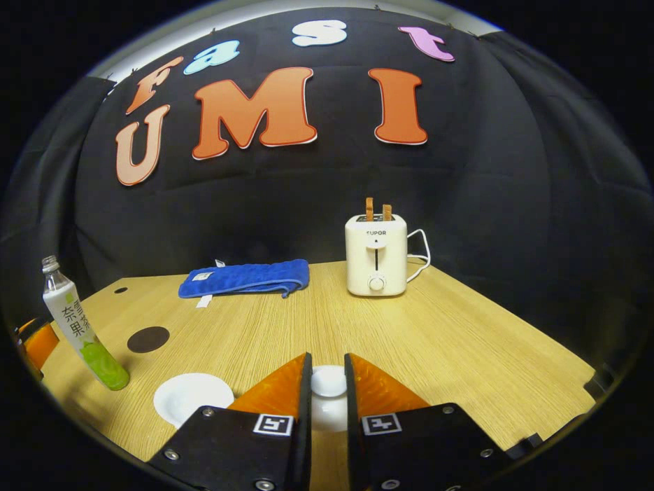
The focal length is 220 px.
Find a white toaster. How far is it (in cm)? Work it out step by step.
Position in the image: (374, 237)
Edges: (346, 253), (406, 251)
Size in the image = √((406 − 346)² + (253 − 251)²) = 60 px
Actual size ≈ 11.7 cm
Depth = focal length × actual size ÷ size in the image = 220 × 11.7 ÷ 60 = 42.9 cm
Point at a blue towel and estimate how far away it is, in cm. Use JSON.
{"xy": [237, 279], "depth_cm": 51.9}
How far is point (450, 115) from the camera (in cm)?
47.2
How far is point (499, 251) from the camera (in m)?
0.526
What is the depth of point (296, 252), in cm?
66.9
